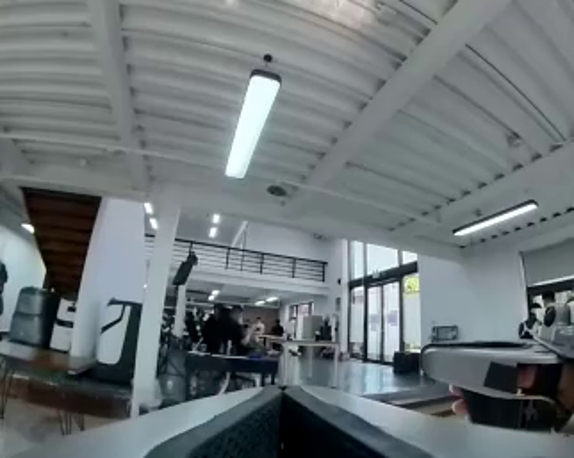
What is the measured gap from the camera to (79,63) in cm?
163.2

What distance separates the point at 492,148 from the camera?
229.2cm

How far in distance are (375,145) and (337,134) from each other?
40.2 centimetres

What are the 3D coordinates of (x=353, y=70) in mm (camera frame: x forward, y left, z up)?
(1770, -471, 1131)

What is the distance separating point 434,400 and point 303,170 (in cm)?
403.2

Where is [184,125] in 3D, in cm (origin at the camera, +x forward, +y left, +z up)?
(239.9, 95.7, 98.9)

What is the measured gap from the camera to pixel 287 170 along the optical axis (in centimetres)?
305.2

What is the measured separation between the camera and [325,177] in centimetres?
279.2

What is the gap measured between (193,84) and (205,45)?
1.266 feet

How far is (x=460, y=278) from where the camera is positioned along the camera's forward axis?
479.6 centimetres

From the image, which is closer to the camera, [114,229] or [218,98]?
[218,98]

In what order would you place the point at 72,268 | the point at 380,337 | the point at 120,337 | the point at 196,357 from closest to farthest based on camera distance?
the point at 196,357, the point at 120,337, the point at 72,268, the point at 380,337

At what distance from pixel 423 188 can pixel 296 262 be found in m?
3.15

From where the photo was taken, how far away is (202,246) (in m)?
5.29

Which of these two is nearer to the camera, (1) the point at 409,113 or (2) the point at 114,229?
(1) the point at 409,113

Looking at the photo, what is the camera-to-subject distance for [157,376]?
292.7 cm

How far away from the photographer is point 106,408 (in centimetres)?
222.9

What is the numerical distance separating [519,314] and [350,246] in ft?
11.89

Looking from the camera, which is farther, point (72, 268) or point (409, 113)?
point (72, 268)

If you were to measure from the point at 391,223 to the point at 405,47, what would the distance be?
9.966ft

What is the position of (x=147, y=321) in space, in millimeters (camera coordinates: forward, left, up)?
(2750, 1602, -1040)

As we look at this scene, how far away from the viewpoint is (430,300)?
17.365 ft

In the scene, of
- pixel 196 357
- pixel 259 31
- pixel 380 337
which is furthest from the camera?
pixel 380 337
